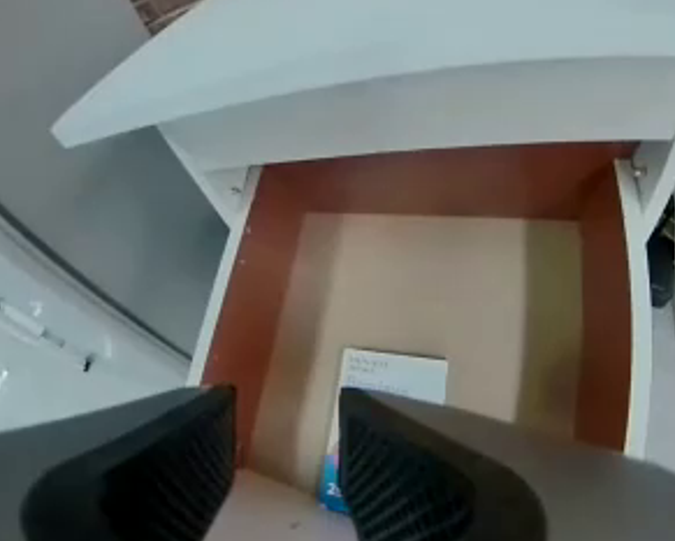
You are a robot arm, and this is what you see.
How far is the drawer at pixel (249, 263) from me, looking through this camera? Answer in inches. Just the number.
12.0
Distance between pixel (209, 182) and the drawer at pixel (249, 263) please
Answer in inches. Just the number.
3.1
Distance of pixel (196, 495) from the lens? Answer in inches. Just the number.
3.4
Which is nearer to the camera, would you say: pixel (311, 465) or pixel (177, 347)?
pixel (311, 465)
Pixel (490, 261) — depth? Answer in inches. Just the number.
12.9
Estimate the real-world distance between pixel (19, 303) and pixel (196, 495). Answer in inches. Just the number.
35.5
